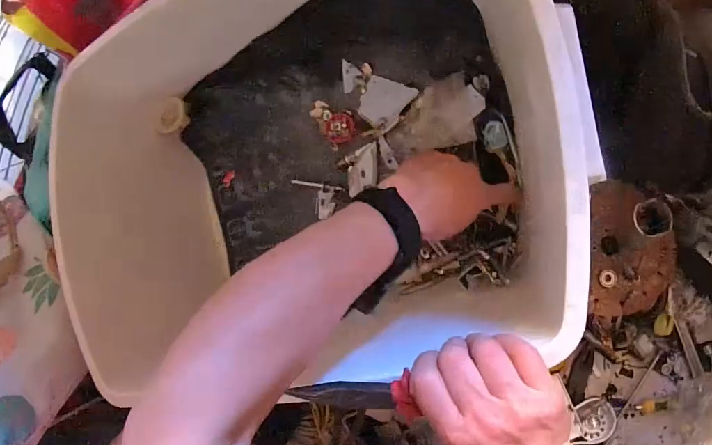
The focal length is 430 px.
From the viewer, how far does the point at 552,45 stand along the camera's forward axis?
25.1cm

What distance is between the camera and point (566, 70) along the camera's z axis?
0.25 metres

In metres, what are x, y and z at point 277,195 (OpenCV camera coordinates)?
(-0.118, -0.042, 0.631)

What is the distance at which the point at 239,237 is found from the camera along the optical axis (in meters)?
0.67

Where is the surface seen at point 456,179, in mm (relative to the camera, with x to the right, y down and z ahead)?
(93, -42, 398)

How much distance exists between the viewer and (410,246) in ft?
1.06

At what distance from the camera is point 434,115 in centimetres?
51.5

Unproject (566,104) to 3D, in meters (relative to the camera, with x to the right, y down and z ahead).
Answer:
(0.130, -0.083, 0.250)

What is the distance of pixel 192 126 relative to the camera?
683 millimetres

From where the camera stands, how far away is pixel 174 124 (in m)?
0.58

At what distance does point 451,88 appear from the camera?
51.2 centimetres

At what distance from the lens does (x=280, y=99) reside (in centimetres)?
63.0
